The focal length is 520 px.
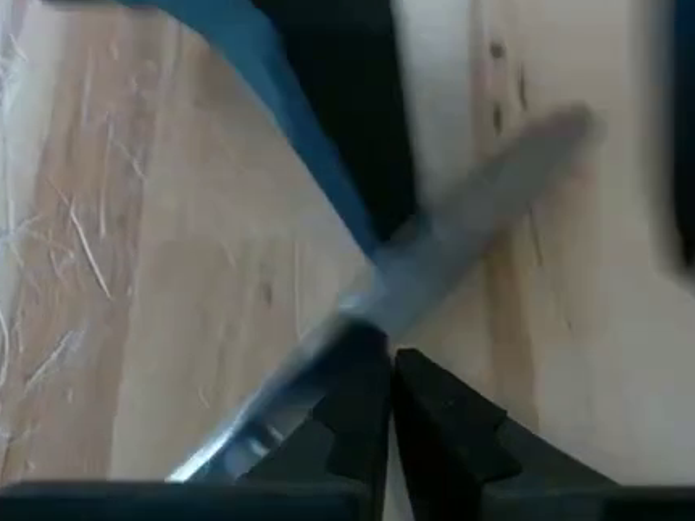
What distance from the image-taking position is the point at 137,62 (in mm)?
119

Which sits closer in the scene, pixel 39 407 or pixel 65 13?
pixel 39 407

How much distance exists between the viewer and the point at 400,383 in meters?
0.09

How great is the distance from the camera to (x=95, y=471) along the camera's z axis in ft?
0.29

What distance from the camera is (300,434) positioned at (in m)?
0.07

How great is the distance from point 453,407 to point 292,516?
0.05 metres

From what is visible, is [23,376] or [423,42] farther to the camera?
[423,42]

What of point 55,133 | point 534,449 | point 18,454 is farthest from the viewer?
point 55,133

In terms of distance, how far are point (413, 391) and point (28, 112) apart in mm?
103

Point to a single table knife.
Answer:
[478,216]

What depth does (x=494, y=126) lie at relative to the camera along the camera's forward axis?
0.11 m

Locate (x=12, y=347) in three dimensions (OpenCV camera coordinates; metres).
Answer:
(-0.064, 0.017, 0.097)

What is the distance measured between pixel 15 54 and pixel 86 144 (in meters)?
0.03

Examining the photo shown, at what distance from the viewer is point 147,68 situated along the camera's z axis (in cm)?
11.9

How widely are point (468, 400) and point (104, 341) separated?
0.219 feet

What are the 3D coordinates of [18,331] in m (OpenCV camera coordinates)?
(-0.063, 0.014, 0.098)

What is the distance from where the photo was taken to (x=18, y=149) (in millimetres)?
112

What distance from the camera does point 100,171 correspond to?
0.11 meters
